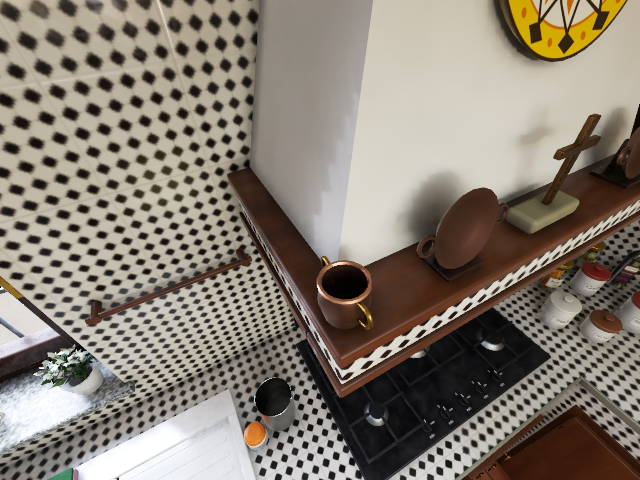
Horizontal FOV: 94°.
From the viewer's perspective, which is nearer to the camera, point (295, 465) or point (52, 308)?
point (52, 308)

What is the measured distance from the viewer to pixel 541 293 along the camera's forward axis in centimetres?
123.8

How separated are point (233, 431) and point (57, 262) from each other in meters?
0.671

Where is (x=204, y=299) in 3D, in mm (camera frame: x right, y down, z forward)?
(-336, 173, 864)

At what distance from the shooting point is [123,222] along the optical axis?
62.7cm

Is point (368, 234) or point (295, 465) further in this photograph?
point (295, 465)

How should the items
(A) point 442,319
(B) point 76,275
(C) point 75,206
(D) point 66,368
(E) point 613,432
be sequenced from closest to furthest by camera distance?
1. (A) point 442,319
2. (C) point 75,206
3. (B) point 76,275
4. (D) point 66,368
5. (E) point 613,432

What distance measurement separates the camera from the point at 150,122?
0.546 m

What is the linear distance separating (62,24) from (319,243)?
484mm

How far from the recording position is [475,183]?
0.479 meters

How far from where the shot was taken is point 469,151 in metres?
0.441

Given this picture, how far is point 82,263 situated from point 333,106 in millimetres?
628

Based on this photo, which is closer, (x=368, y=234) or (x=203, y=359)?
(x=368, y=234)

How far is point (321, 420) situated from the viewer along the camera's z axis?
0.926m

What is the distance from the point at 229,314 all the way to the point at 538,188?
874mm

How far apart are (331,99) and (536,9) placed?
0.903ft

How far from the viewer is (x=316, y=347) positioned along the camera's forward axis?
47.0cm

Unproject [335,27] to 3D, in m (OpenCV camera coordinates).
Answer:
(0.018, -0.248, 0.347)

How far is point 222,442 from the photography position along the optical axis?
2.921ft

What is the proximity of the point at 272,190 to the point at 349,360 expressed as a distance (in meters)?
0.360

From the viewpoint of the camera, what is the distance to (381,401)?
3.109 ft

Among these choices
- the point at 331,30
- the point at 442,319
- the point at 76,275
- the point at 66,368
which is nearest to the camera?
the point at 331,30

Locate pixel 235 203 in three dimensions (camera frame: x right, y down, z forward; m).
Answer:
(-0.207, -0.089, 0.728)
